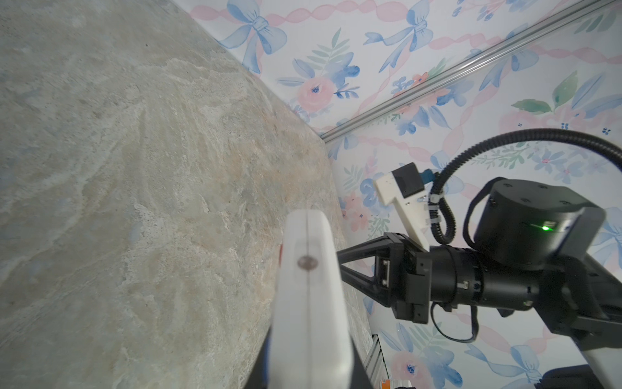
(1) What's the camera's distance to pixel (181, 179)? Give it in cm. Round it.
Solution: Around 28 centimetres.
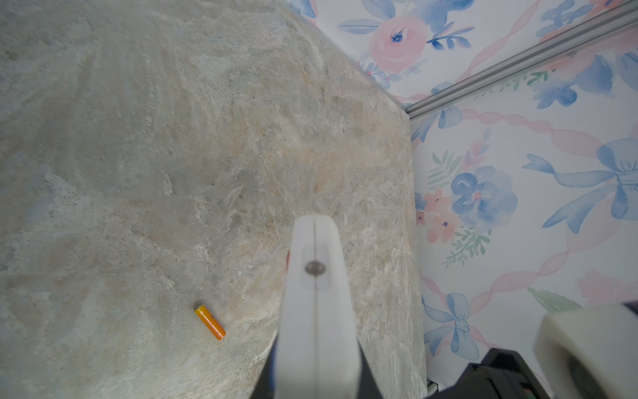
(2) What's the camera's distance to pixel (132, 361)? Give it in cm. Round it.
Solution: Around 20 centimetres.
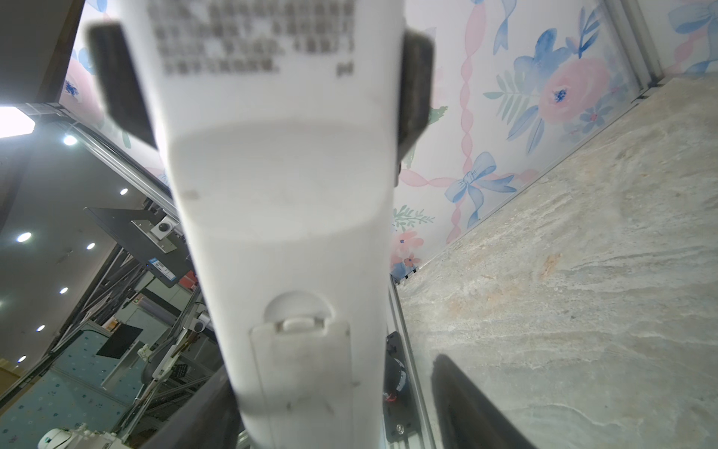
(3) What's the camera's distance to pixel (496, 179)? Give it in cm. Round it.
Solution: Around 68 centimetres.
